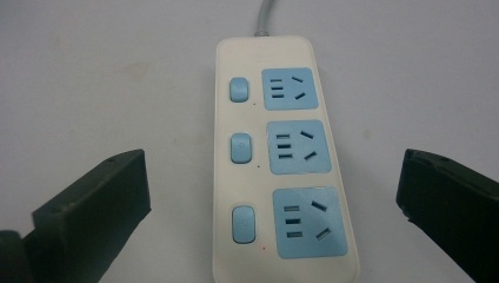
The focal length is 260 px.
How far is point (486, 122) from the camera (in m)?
0.190
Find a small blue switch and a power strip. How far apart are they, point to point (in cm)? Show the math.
Small blue switch: pixel (243, 212), depth ≈ 13.0 cm
Power strip: pixel (285, 241), depth ≈ 12.5 cm
Gap in the image plane ≈ 2.4 cm
Depth gap = 13.0 − 12.5 = 0.5 cm
Straight-line distance = √(gap in the image plane² + depth gap²) = √(2.4² + 0.5²) = 2.5 cm
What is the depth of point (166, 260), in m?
0.147
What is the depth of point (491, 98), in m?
0.199
